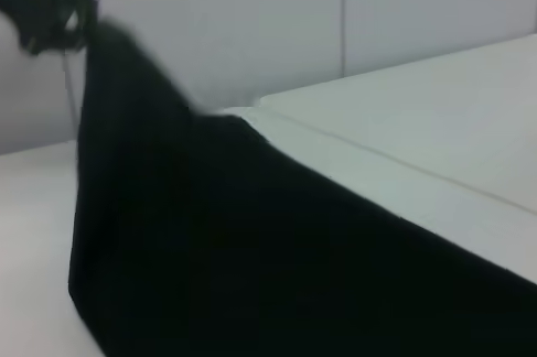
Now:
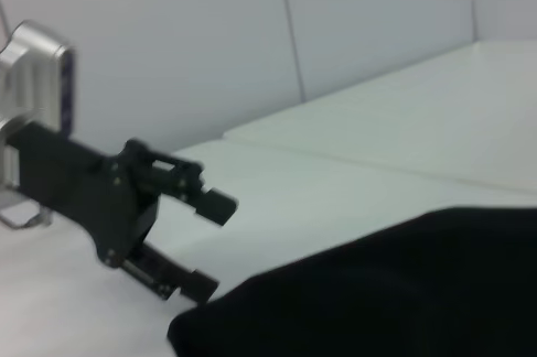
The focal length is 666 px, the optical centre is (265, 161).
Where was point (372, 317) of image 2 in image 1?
[373, 346]
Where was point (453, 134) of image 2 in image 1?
[495, 139]
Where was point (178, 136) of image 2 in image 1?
[209, 96]
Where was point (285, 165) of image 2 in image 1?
[312, 148]
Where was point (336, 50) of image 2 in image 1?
[386, 25]
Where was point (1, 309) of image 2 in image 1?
[1, 265]
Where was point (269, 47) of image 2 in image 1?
[316, 15]
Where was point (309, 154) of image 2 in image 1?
[339, 139]
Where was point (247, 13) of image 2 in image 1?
out of view
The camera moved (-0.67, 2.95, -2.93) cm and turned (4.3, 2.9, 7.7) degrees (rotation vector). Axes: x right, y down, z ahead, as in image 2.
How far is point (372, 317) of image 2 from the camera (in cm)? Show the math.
Match in image 1: (373, 346)
Lens distortion: small
With the camera's turn undone = (373, 346) rotated by (-4.3, -2.9, -7.7) degrees = (368, 385)
Shift in y = 385 - 317 = 68 px
Pixels from centre = 385 - 161 = 224 px
Depth = (focal length * move down - pixels from centre * move ahead) / shift = (666 * 2.95 - 224 * (-2.93)) / 68 = (1964.7 - (-656.32)) / 68 = 2621.02 / 68 = 38.5 cm
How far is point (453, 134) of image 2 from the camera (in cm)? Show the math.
Match in image 1: (495, 139)
Lens distortion: small
With the camera's turn undone = (495, 139) rotated by (-4.3, -2.9, -7.7) degrees = (456, 161)
Shift in y = 161 - 134 = 27 px
Pixels from centre = 161 - 161 = 0 px
Depth = (focal length * move down - pixels from centre * move ahead) / shift = (666 * 2.95 - 0 * (-2.93)) / 27 = (1964.7 - 0) / 27 = 1964.7 / 27 = 72.8 cm
